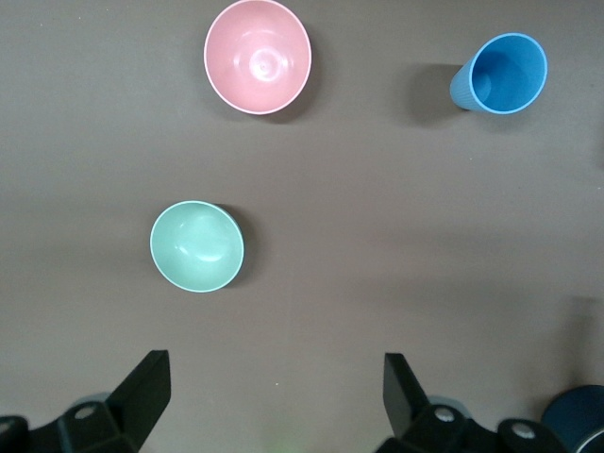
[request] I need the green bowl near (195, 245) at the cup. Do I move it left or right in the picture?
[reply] Right.
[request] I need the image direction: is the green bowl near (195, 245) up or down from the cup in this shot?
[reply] Down.
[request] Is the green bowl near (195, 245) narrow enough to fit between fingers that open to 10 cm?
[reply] No.
